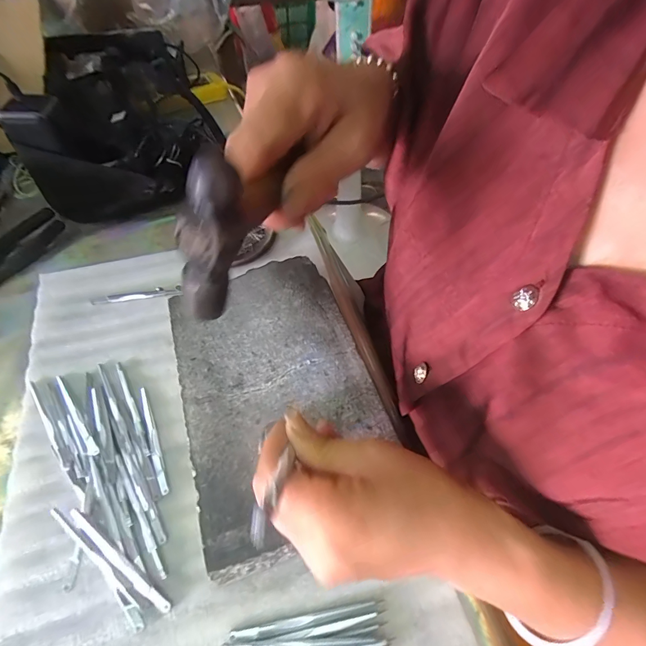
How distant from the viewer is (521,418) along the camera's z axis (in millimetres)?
195

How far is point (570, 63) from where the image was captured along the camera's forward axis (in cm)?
15.8

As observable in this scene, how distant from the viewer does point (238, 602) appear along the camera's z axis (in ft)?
0.86

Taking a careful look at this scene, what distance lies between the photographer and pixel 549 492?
19.1cm

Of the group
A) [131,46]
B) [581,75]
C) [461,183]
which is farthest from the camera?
[131,46]

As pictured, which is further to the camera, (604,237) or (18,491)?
(18,491)

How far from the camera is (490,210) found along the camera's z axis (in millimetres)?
207

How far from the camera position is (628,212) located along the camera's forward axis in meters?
0.16

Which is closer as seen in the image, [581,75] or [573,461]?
[581,75]

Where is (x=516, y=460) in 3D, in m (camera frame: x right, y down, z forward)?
(0.107, 0.076, 0.199)

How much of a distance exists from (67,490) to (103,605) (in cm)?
9.2

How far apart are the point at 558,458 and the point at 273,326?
0.746ft

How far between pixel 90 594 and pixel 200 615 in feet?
0.27

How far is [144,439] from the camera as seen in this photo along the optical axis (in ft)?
1.05

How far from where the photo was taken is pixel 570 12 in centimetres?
16.2

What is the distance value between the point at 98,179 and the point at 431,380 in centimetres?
48.0

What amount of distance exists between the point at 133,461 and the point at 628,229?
36.8cm

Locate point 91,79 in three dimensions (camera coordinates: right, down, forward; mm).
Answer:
(-361, -380, 563)

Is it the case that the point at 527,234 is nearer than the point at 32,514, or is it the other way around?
the point at 527,234

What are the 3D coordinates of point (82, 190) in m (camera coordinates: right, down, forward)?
(-0.314, -0.173, 0.471)

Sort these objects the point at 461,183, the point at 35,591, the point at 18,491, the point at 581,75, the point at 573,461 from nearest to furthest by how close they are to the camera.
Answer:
1. the point at 581,75
2. the point at 573,461
3. the point at 461,183
4. the point at 35,591
5. the point at 18,491

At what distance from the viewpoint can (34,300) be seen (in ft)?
1.35

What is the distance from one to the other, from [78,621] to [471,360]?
1.057ft
